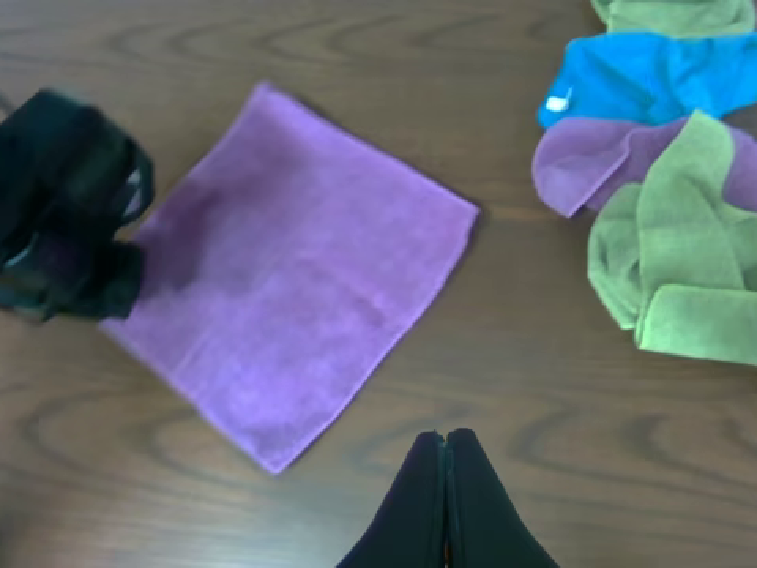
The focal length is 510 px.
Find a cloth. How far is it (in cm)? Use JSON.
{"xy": [305, 239], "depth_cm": 51.2}
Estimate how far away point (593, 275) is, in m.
0.459
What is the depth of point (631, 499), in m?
0.402
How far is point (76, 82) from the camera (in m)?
0.619
